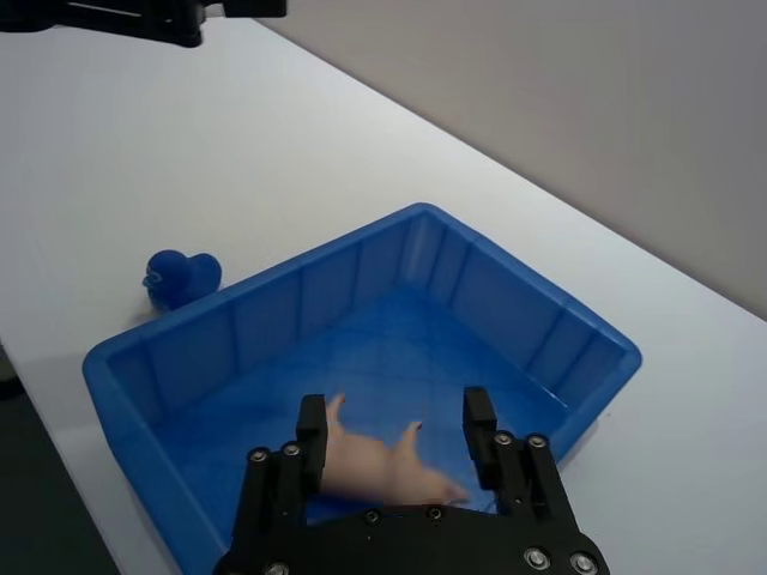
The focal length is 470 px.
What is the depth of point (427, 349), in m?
0.335
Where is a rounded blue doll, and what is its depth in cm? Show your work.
Pixel: (180, 276)
Opposite edges: (146, 290), (215, 259)
Span in the image = √((215 − 146)² + (290 − 259)²) = 76 px
True span ≈ 4.9 cm
Depth = focal length × true span / span in the image = 470 × 4.9 / 76 = 30.3 cm
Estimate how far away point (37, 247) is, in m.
0.357
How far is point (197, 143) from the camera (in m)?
0.492
